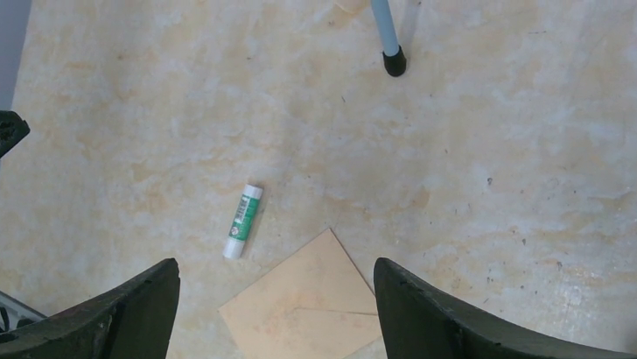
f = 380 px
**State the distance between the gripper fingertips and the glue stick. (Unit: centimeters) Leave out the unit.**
25.7

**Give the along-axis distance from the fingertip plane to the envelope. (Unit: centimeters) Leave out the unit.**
8.5

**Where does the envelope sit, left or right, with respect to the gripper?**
right

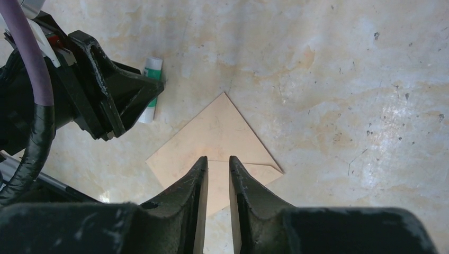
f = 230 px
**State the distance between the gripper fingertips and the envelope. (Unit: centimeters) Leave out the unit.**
12.2

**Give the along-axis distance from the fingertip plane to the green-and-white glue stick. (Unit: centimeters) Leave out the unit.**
15.1

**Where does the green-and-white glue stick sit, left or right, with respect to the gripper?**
left

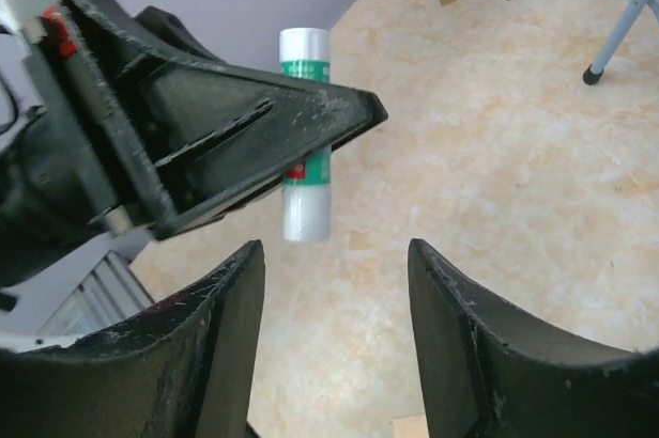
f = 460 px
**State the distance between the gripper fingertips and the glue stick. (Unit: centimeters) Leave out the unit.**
7.7

